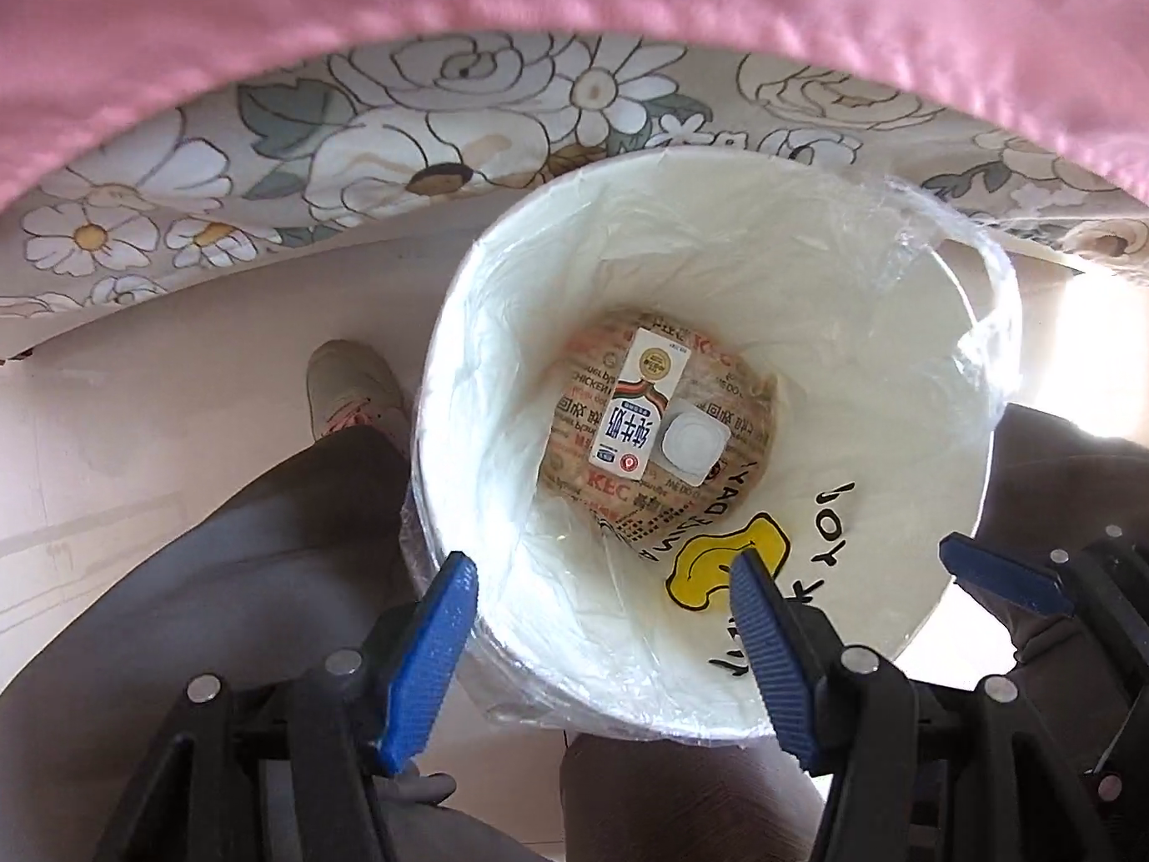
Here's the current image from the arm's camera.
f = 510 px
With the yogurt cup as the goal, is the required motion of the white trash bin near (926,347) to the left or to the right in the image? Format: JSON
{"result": "left"}
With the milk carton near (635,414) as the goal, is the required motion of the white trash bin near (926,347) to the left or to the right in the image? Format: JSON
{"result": "left"}
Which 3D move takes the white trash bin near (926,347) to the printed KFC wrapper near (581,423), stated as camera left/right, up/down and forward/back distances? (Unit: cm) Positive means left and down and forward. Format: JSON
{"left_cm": 17.0, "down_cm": 3.1, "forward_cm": 22.3}
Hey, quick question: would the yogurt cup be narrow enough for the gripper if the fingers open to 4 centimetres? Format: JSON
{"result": false}
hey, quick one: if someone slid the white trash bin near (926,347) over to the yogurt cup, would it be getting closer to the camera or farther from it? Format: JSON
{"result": "farther"}
